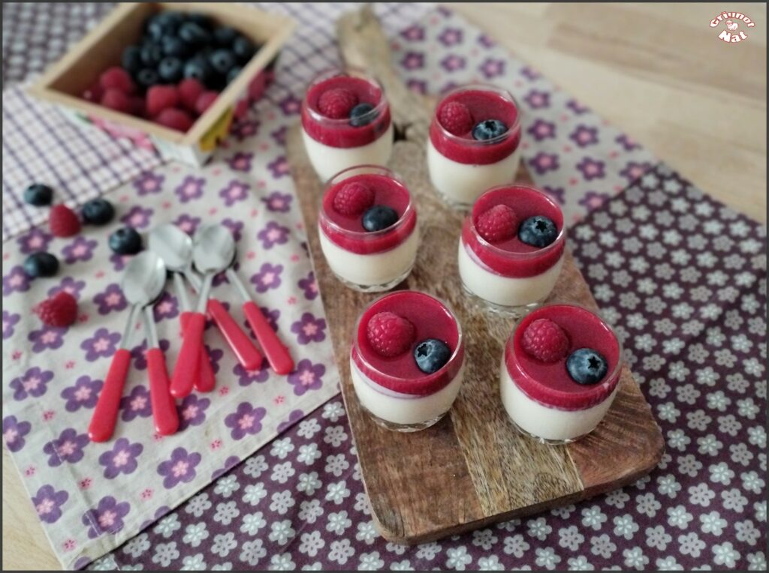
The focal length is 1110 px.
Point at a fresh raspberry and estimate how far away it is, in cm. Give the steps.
Position in the image: (390, 334)
Edges: (367, 324), (411, 344)
Size in the image = sqrt((411 - 367)^2 + (344 - 324)^2) = 48 px
Actual size ≈ 2.3 cm
Depth = focal length * actual size / size in the image = 1110 * 2.3 / 48 = 53.2 cm
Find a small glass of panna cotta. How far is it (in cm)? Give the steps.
Position in the image: (407, 359)
Edges: (405, 430), (408, 290)
Size in the image = sqrt((408 - 405)^2 + (430 - 290)^2) = 140 px
Actual size ≈ 6.9 cm
Depth = focal length * actual size / size in the image = 1110 * 6.9 / 140 = 54.7 cm
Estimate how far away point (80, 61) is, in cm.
75.3
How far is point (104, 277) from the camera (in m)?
0.675
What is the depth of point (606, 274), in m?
0.660
